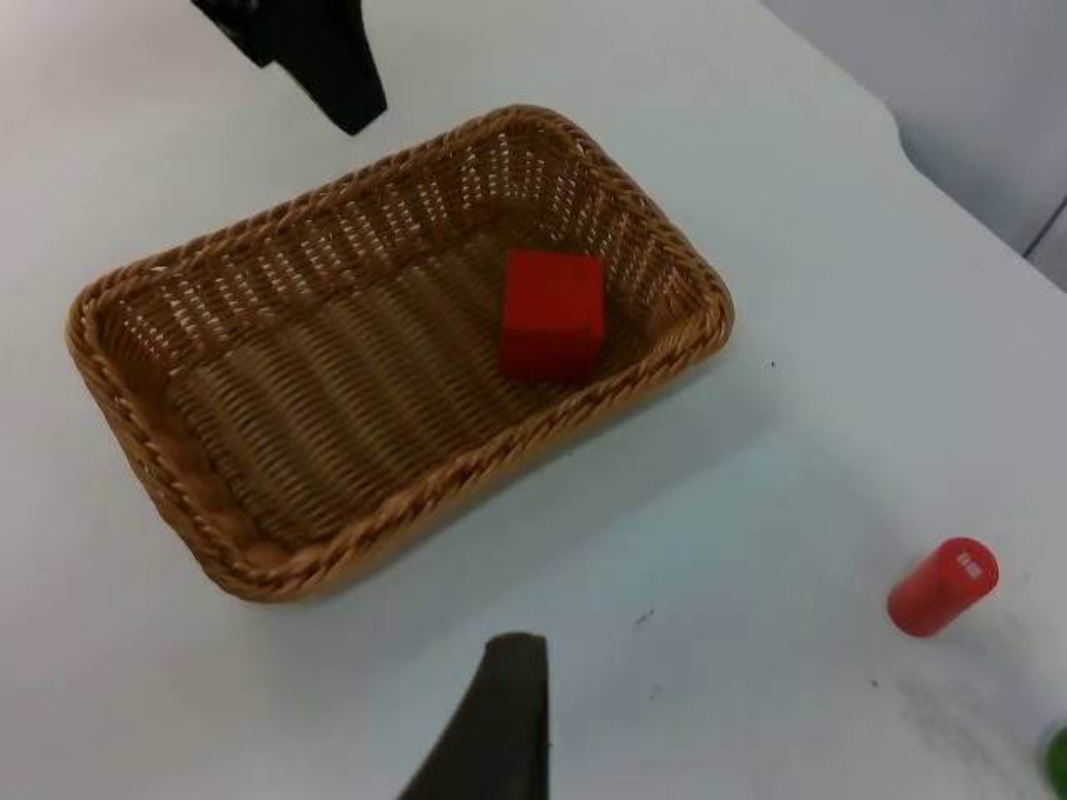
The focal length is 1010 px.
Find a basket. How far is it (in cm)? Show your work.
Position in the image: (385, 350)
Opposite edges: (138, 475), (645, 193)
Size in pixels = sqrt((645 - 138)**2 + (475 - 193)**2) = 580 px
Real size ~ 29.5 cm
Depth = focal length * real size / size in pixels = 1010 * 29.5 / 580 = 51.4 cm
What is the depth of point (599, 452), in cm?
54.1
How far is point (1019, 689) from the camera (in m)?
0.494
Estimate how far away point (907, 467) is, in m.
0.554
